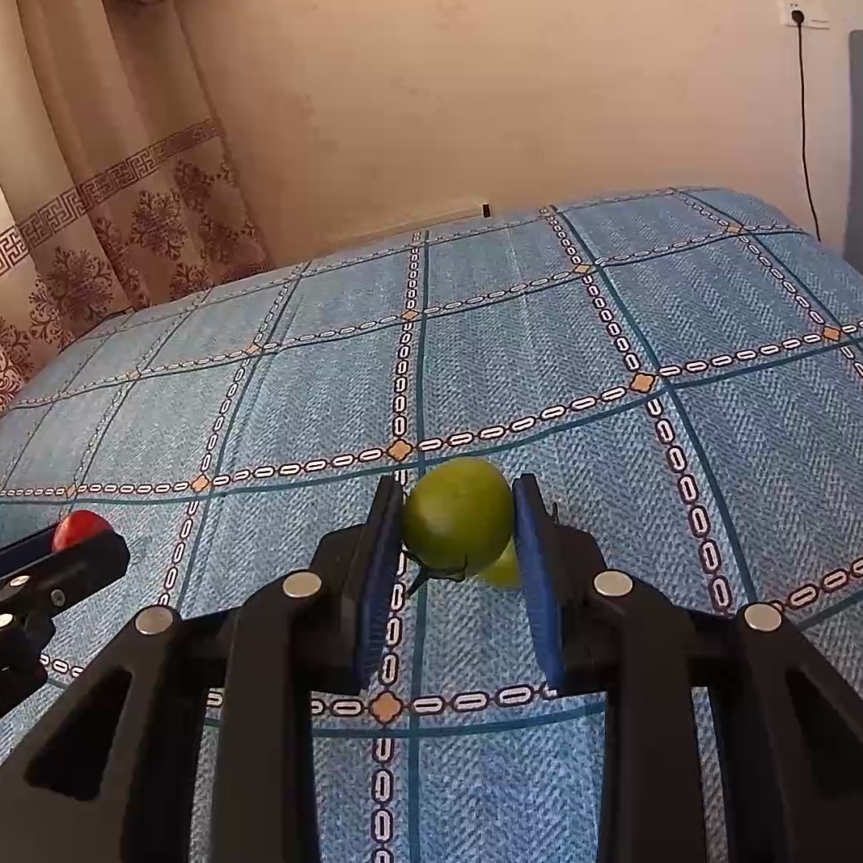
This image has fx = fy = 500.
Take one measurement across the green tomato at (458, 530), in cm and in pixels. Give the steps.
Actual size ≈ 2.8 cm
Edges: (458, 458), (458, 577)
Apparent size = 577 − 458 = 119 px
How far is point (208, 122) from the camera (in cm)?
98.4
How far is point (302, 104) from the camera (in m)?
1.02
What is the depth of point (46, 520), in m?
0.26
